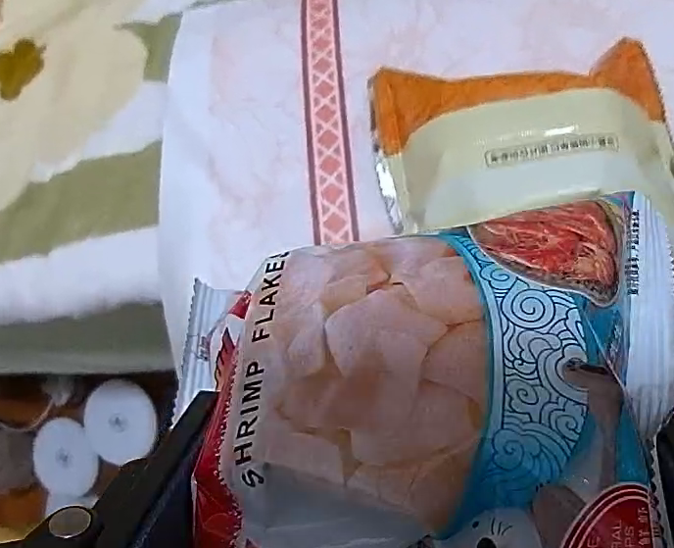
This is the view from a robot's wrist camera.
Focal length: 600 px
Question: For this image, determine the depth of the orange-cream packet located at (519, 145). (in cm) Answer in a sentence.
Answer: From where the picture was taken, the orange-cream packet located at (519, 145) is about 18.3 centimetres away.

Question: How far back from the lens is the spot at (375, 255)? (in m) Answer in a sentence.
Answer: Relative to the camera, the spot at (375, 255) sits at a depth of 0.103 metres.

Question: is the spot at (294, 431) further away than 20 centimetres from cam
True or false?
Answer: False.

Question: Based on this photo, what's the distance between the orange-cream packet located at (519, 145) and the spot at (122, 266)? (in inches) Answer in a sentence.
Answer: The vector from the orange-cream packet located at (519, 145) to the spot at (122, 266) has a length of 11.9 inches.

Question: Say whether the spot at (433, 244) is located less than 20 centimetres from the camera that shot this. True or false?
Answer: True.

